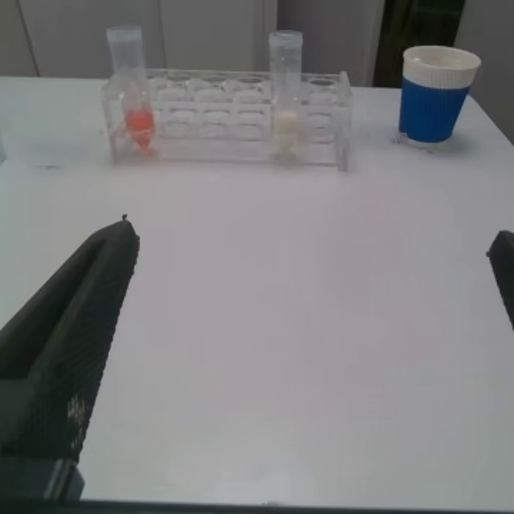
Input: Would you be wrong to say the blue-banded white paper cup is in neither the centre nor the left of the picture?
Output: no
Input: Someone behind the camera has a finger on the emptied test tube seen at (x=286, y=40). Should I tell them to slide it left or right to reach the blue-banded white paper cup?
Output: right
